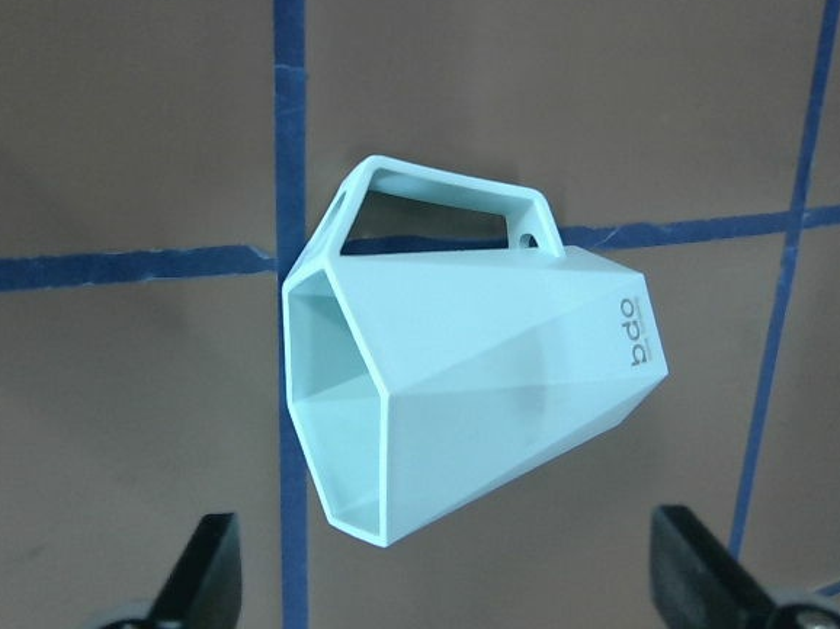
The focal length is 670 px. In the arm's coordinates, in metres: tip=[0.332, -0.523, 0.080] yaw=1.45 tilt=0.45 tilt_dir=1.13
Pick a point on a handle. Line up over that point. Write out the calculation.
Handle: pixel (522, 207)
Going straight down, the gripper lands at: (414, 494)
Offset right in the image: about 0.072 m
Offset up in the image: about 0.062 m
Image right, in the arm's axes = (cos(yaw), sin(yaw)) = (cos(1.45), sin(1.45)) = (0.121, 0.993)
Image up, in the arm's axes = (-sin(yaw), cos(yaw)) = (-0.993, 0.121)
Move = offset right * image right + offset up * image up = 0.072 * (0.121, 0.993) + 0.062 * (-0.993, 0.121) = (-0.053, 0.079) m
Target = tip + move = (0.332, -0.523) + (-0.053, 0.079) = (0.279, -0.444) m
Length of the move = sqrt((-0.053)^2 + 0.079^2) = 0.095 m
Lined up before the move (within 0.02 m)? 0.095 >= 0.02, so no
